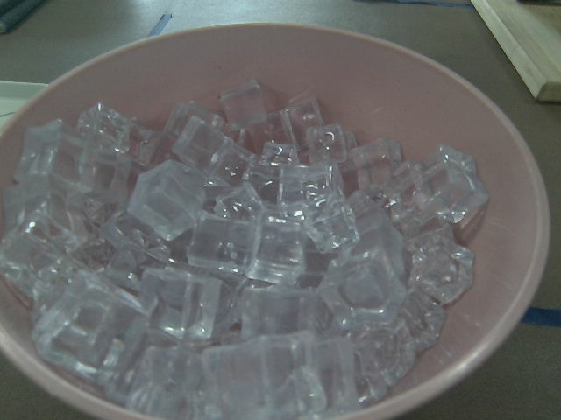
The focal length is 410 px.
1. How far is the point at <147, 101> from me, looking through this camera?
It's roughly 0.218 metres from the lens.
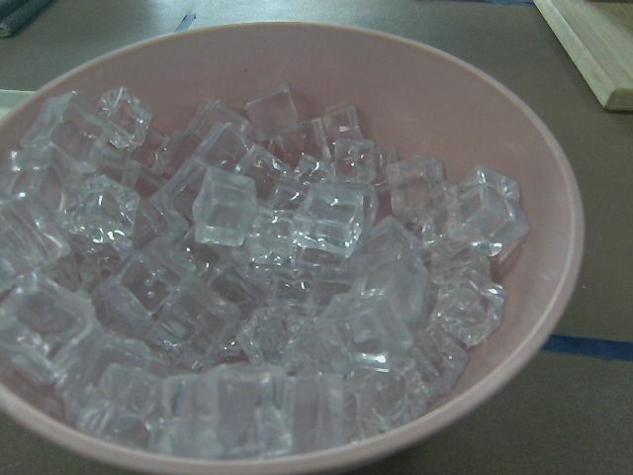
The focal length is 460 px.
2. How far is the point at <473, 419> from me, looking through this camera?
It's roughly 0.193 metres from the lens.
